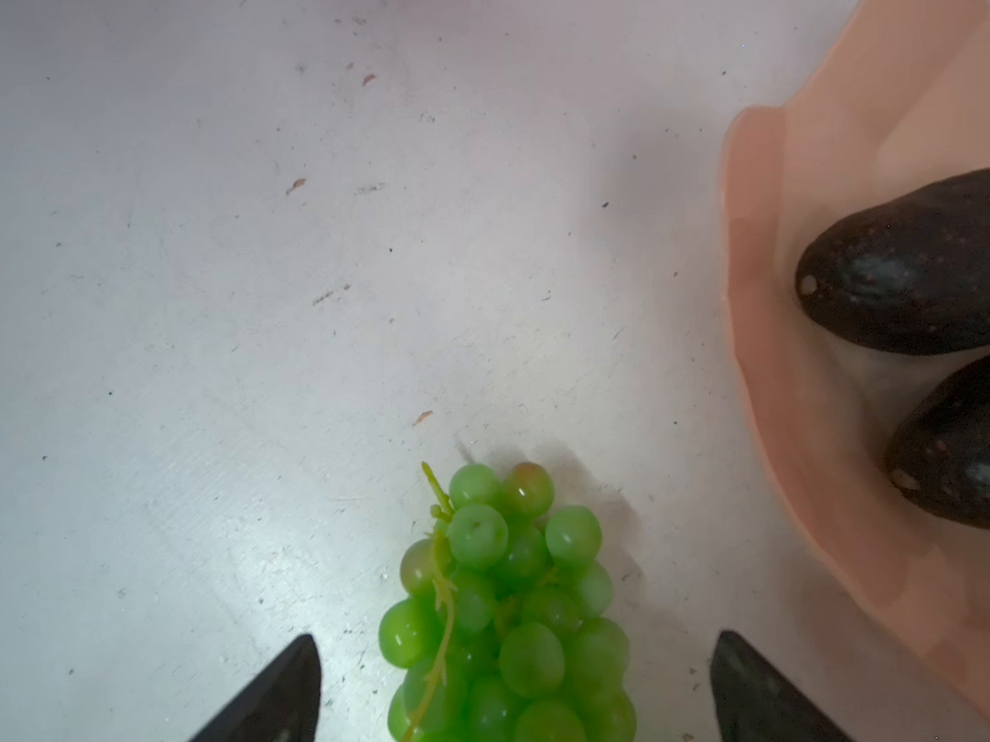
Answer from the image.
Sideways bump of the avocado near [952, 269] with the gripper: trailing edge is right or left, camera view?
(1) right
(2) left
(2)
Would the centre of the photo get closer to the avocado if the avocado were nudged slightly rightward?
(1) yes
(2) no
(2)
